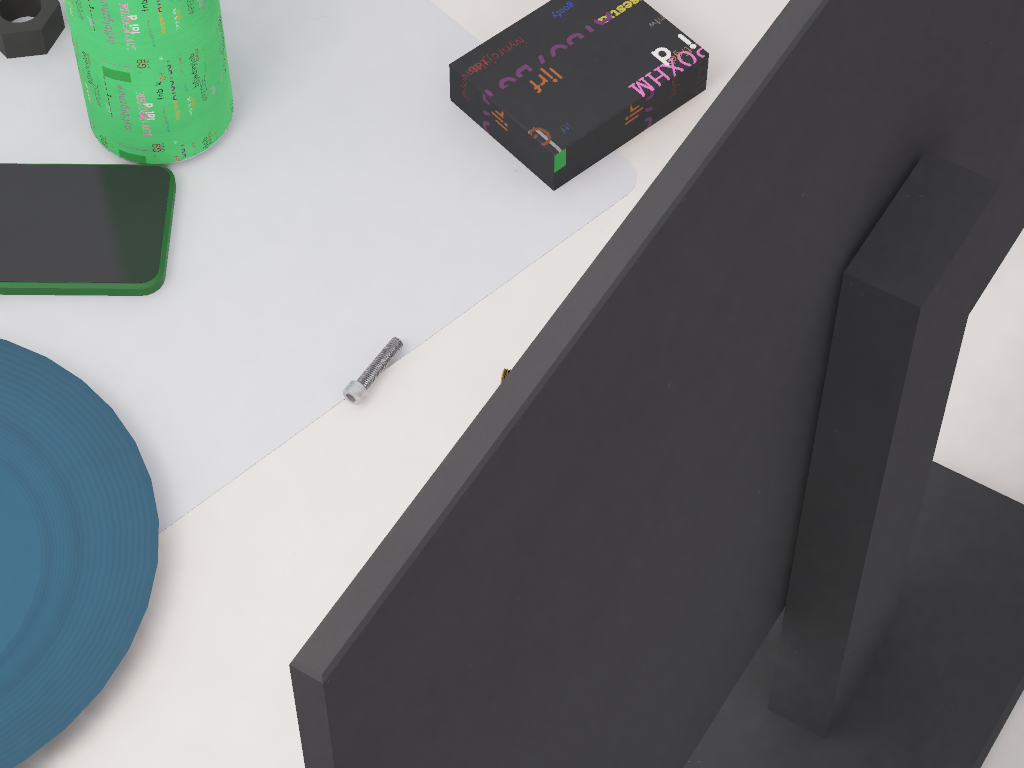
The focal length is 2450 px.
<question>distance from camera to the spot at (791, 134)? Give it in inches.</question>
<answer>23.7</answer>
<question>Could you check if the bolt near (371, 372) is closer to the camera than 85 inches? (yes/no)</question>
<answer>yes</answer>
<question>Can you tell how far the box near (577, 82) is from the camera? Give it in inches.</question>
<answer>43.4</answer>
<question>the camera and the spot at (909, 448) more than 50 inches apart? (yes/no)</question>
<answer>no</answer>
